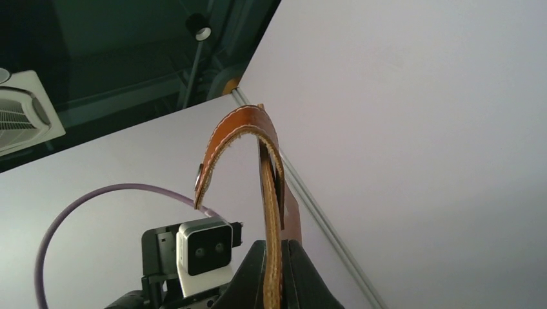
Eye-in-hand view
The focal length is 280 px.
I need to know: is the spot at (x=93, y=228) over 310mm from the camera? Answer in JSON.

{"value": true}

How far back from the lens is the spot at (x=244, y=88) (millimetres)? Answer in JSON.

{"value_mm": 1001}

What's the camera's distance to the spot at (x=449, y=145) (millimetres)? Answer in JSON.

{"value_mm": 552}

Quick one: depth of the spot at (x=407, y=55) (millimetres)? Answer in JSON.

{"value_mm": 564}

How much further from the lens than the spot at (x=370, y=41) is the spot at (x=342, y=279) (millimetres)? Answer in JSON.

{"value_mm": 260}

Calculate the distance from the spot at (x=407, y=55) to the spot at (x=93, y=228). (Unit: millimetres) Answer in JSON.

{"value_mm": 802}

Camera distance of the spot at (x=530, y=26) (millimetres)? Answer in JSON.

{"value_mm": 424}

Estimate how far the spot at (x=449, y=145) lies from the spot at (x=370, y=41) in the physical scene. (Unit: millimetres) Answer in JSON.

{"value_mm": 277}

